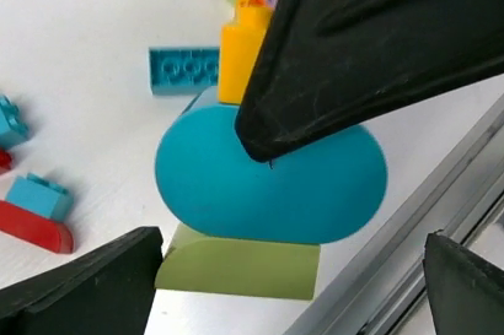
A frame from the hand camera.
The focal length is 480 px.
Q: distance between the cyan brick @ [37, 195] and the orange-yellow brick @ [242, 36]?
(a) 26 cm
(b) 106 cm
(c) 67 cm
(d) 42 cm
Answer: a
Please compare the cyan brick @ [37, 195] and the orange-yellow brick @ [242, 36] and say which is nearer to the camera.
(a) the orange-yellow brick
(b) the cyan brick
Answer: a
To grasp the cyan brick @ [37, 195], what opening width is needed in centimeters?
Answer: 2 cm
